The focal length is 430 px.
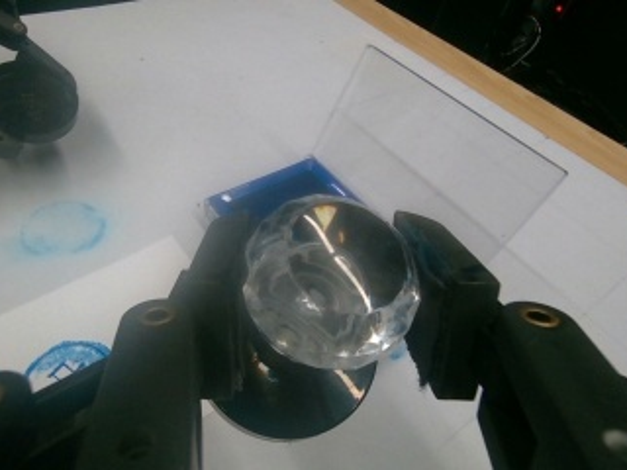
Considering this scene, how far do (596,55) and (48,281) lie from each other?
78.77 inches

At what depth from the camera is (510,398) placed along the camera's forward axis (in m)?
0.069

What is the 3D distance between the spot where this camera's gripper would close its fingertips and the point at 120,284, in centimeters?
16.4

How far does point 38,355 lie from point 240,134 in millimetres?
209

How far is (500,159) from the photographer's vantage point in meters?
0.226

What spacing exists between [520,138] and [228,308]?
1.265ft

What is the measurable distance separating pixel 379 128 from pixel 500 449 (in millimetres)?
224

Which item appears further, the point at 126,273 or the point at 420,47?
the point at 420,47

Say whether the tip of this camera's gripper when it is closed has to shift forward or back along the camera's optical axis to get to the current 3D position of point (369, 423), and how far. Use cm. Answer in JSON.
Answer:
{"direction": "forward", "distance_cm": 9.3}

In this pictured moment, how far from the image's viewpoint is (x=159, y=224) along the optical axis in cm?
26.4

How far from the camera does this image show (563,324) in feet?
0.231

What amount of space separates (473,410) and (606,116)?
184.5 centimetres

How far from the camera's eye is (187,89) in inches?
14.36

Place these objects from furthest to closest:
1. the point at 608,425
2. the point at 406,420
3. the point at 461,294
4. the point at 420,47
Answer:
the point at 420,47
the point at 406,420
the point at 461,294
the point at 608,425

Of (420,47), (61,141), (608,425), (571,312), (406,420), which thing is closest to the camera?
(608,425)

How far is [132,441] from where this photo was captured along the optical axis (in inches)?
1.85

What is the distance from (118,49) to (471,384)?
42.8 centimetres

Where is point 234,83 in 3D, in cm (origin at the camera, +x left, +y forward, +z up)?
(7.2, 38.2, 13.8)

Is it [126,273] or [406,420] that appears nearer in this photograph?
[406,420]

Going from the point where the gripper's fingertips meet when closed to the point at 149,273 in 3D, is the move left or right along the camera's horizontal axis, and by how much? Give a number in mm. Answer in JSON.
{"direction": "left", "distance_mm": 96}

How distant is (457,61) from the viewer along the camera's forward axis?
513 millimetres

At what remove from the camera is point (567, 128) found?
0.449 meters

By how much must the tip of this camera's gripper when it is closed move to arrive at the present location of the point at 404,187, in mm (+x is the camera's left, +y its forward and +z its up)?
(-54, 152, 36)

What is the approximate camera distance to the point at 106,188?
0.276 meters

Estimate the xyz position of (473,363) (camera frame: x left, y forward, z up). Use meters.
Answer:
(-0.029, 0.080, -0.024)

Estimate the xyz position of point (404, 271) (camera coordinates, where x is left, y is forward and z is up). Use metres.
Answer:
(-0.018, 0.085, -0.007)

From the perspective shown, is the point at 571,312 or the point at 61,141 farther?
the point at 61,141
